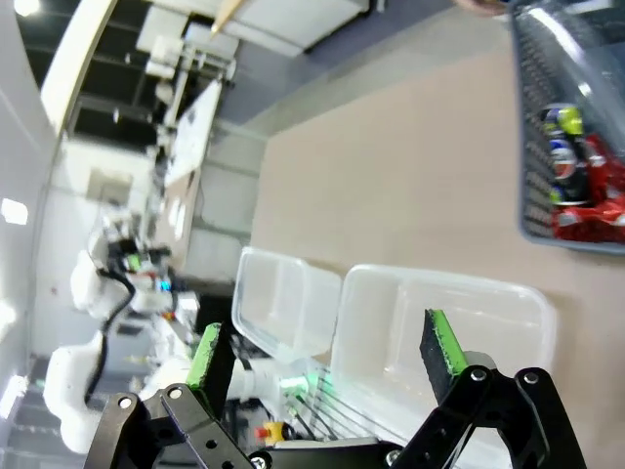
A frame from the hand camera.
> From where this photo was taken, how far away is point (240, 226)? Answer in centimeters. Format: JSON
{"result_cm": 286.0}
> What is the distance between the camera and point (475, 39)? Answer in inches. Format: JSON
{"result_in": 56.7}
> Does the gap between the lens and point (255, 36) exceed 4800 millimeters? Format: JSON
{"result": false}
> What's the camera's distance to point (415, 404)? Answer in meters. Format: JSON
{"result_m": 0.502}
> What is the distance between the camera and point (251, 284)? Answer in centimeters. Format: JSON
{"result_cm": 103.2}
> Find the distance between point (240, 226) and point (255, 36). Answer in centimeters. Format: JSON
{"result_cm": 158.4}
